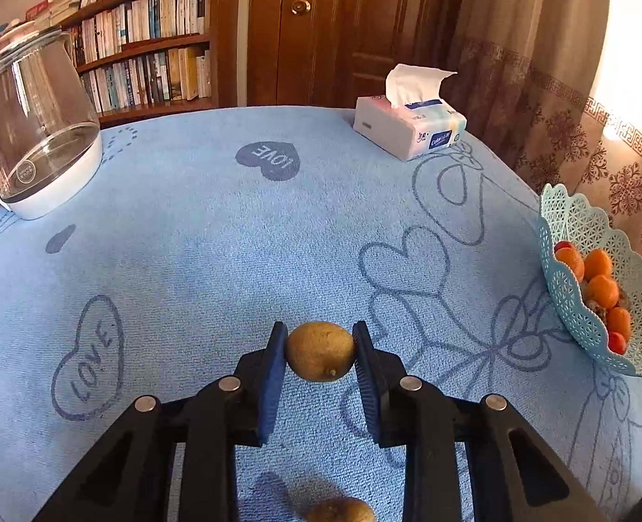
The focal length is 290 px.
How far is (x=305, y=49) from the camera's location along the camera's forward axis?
2.939 ft

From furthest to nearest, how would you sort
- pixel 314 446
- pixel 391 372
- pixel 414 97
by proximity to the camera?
pixel 414 97
pixel 314 446
pixel 391 372

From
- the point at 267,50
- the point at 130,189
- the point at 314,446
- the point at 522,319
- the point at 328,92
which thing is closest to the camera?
the point at 314,446

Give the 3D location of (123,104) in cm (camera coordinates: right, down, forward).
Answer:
(-83.2, -65.4, 84.4)

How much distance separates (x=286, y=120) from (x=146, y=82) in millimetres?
952

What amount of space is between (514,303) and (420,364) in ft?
0.33

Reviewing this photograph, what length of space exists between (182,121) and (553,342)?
0.45m

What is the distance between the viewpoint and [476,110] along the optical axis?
2.302 feet

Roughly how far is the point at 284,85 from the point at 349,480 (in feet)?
4.06

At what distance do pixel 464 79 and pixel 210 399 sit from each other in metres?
1.03

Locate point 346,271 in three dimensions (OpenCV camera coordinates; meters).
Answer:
(0.016, 0.007, 0.181)

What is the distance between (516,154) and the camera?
708 millimetres

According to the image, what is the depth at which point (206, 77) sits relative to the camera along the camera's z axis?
2.626 ft

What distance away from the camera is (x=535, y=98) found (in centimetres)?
56.3

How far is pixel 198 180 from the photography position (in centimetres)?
22.8

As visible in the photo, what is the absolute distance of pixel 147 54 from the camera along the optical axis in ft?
2.32

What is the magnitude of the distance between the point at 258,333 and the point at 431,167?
251mm

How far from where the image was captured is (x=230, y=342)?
14.3cm

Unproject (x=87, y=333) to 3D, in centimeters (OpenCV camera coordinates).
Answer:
(-14.3, 4.5, 12.7)

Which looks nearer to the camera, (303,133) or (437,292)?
(437,292)

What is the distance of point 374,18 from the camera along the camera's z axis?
78.8 centimetres

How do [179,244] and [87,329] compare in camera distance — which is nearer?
[87,329]

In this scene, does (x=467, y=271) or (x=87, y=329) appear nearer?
(x=87, y=329)
